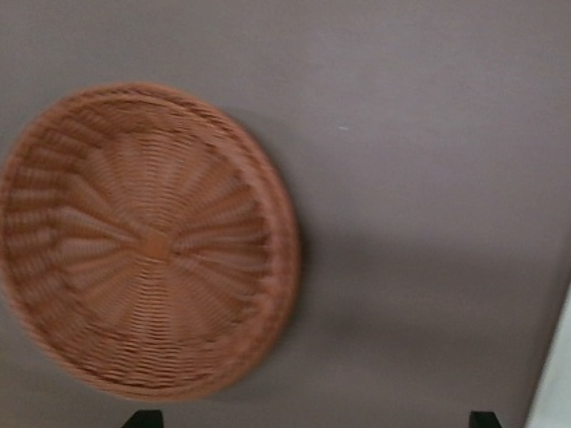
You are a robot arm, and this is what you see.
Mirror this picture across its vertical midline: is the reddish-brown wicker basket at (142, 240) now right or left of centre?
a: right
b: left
a
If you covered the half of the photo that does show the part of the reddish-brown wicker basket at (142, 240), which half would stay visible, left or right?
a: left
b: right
b
